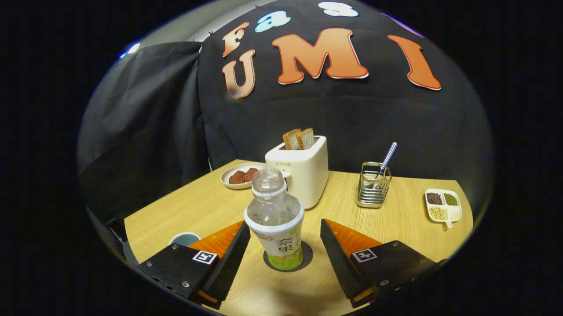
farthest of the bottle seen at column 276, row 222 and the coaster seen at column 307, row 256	the coaster
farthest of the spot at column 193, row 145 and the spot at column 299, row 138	the spot at column 193, row 145
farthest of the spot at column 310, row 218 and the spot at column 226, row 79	the spot at column 226, row 79
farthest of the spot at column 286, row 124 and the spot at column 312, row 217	the spot at column 286, row 124
